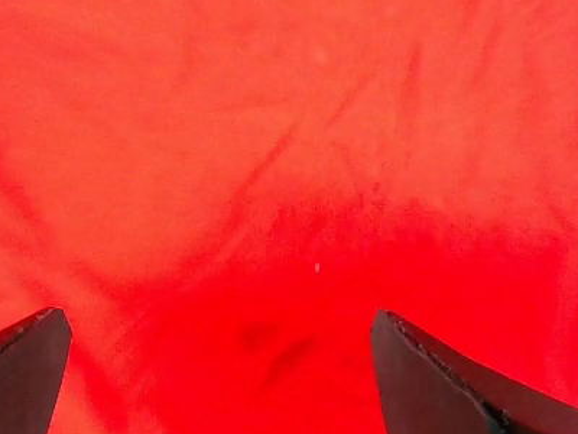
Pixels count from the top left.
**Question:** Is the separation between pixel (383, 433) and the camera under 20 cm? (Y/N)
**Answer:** N.

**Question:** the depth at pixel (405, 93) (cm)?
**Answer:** 24.0

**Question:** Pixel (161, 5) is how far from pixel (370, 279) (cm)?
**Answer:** 14.8

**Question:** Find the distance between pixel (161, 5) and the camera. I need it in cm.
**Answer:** 24.6

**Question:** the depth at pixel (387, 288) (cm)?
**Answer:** 24.6

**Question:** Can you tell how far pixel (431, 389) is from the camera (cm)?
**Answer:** 10.6

